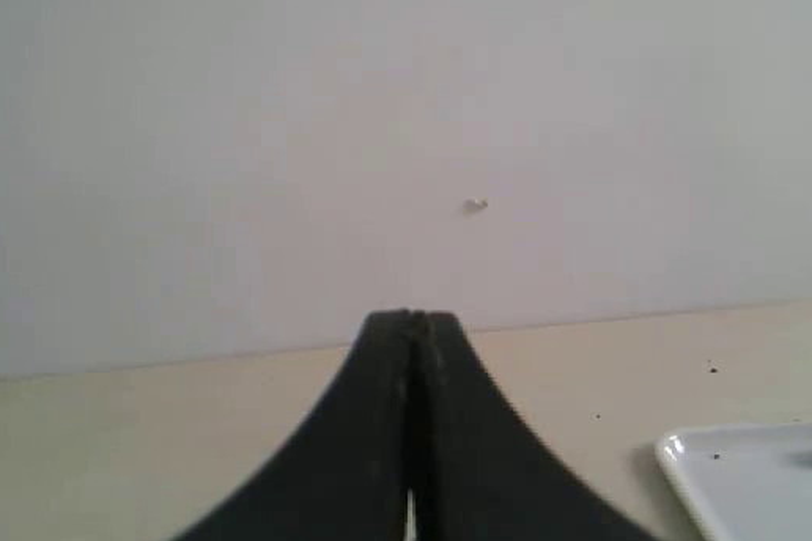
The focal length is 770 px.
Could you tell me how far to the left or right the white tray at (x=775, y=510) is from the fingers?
My estimate is 21.5 centimetres right.
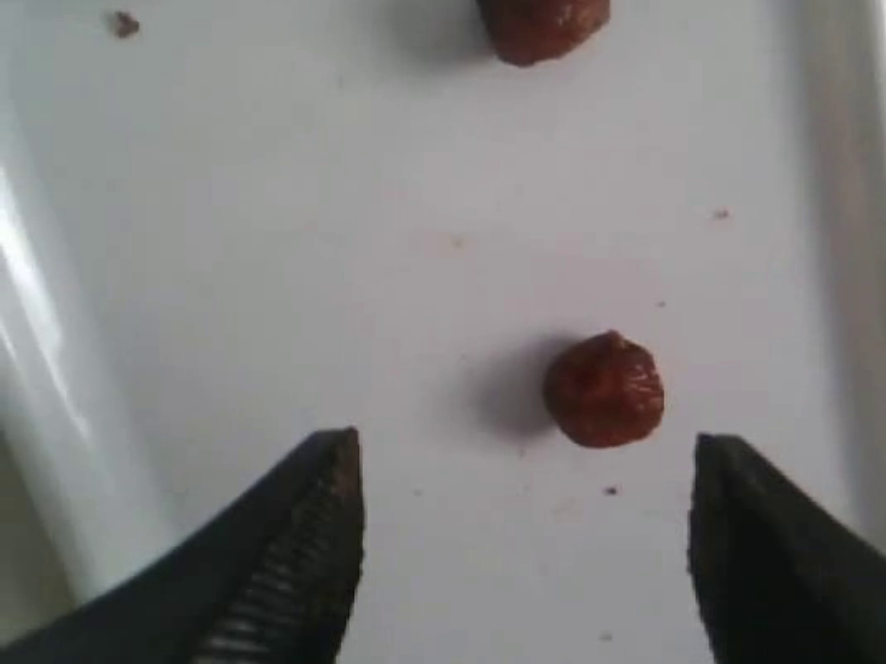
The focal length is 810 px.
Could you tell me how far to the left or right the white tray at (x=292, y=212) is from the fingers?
My estimate is 5.0 centimetres left.
